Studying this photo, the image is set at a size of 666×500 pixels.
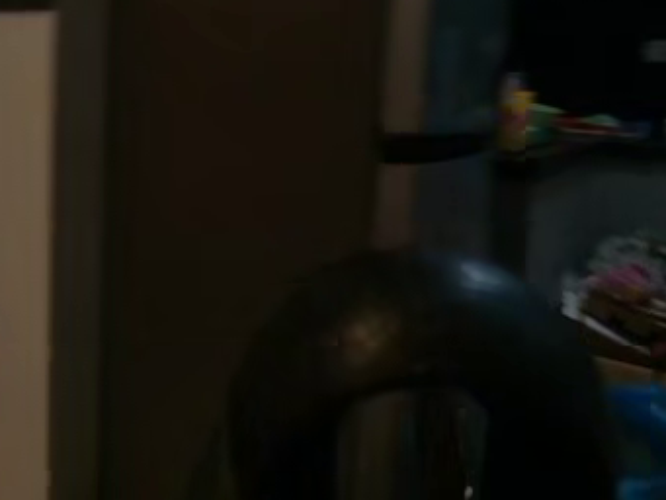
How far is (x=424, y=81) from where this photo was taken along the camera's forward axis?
3.330 ft

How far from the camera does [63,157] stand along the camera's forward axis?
1.12 metres

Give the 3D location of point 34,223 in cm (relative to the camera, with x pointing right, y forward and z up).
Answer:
(-44.1, 113.6, 4.0)

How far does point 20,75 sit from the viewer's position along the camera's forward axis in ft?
3.64

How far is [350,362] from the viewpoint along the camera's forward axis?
12.0cm

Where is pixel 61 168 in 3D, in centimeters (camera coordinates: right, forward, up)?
(-39.7, 112.1, 11.9)

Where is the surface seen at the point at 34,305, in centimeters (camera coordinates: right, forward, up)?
(-44.7, 116.1, -8.2)

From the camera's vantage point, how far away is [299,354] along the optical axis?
0.393 ft

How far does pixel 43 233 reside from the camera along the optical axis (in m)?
1.13

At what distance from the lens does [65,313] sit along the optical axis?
1164mm

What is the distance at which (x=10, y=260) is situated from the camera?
1.17m

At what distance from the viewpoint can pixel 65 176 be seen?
1129mm
